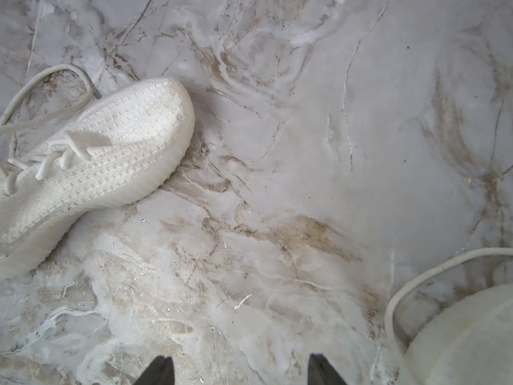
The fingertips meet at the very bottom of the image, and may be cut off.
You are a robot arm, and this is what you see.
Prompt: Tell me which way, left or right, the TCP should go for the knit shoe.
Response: From what I can see, left.

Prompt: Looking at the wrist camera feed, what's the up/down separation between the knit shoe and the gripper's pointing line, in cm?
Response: 0.8 cm up in the tool frame.

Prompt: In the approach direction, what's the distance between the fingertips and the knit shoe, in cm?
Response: 10.7 cm from the fingertips.

